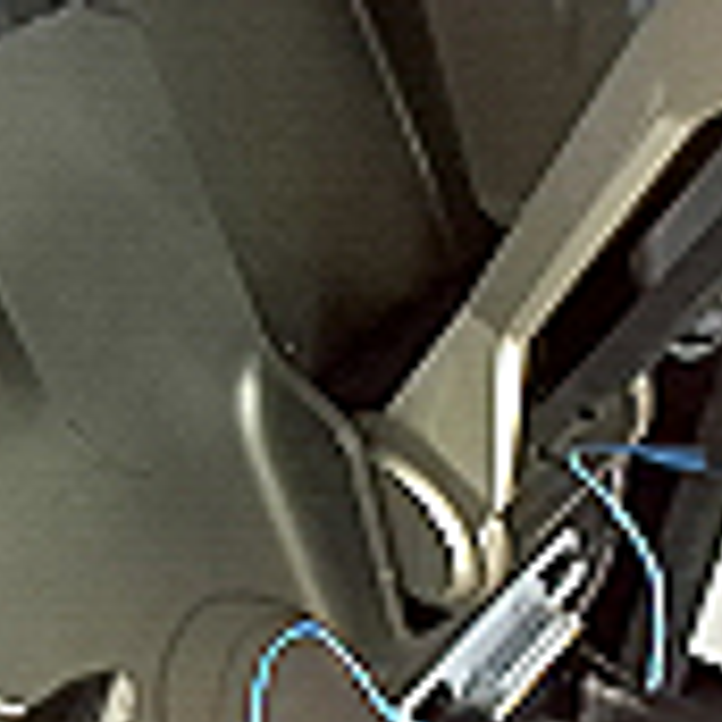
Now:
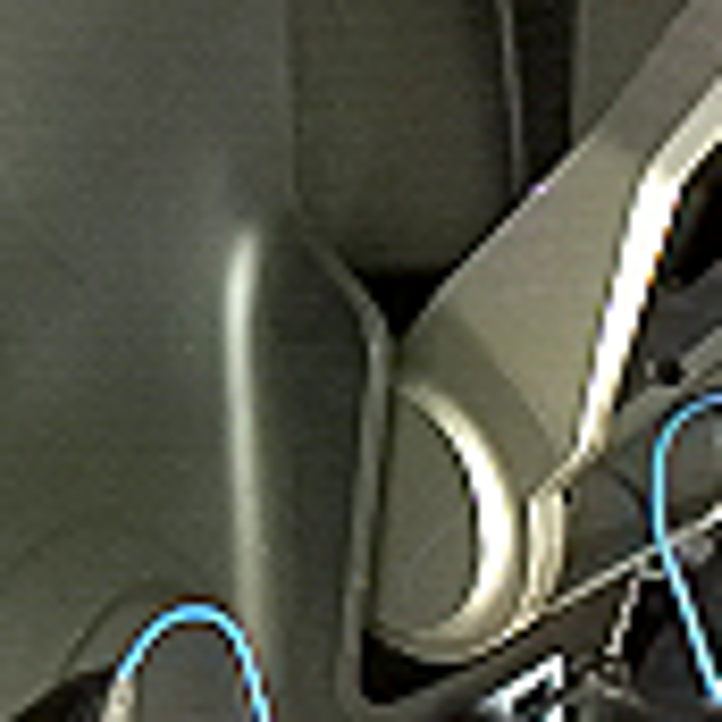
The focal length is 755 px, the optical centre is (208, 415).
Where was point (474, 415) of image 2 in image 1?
[429, 475]
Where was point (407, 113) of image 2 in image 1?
[334, 205]
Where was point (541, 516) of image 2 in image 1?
[485, 538]
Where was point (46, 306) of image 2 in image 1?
[136, 498]
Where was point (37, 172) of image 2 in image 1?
[105, 427]
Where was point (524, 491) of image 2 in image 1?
[472, 523]
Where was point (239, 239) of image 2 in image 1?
[240, 394]
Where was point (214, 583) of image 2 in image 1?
[296, 604]
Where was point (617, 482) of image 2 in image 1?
[541, 471]
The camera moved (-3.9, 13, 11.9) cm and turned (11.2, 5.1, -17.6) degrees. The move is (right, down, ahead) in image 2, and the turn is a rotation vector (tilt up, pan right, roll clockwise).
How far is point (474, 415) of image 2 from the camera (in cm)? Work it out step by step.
Same point in image 1: (429, 475)
Lens distortion: small
With the camera's turn undone = (429, 475) rotated by (-11.2, -5.1, 17.6) degrees = (315, 679)
Parallax in y = 679 - 415 = 264 px
Pixels from centre = 679 - 415 = 264 px
Depth = (focal length × move down - pixels from centre × move ahead) / parallax = (755 × 13 - 264 × 11.9) / 264 = (9815 - 3141.6) / 264 = 6673.4 / 264 = 25.3 cm
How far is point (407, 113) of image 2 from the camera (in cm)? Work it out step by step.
Same point in image 1: (334, 205)
Lens distortion: small
With the camera's turn undone = (334, 205) rotated by (-11.2, -5.1, 17.6) degrees = (297, 393)
Parallax in y = 393 - 113 = 280 px
Pixels from centre = 393 - 415 = -22 px
Depth = (focal length × move down - pixels from centre × move ahead) / parallax = (755 × 13 - (-22) × 11.9) / 280 = (9815 - (-261.8)) / 280 = 10076.8 / 280 = 36.0 cm
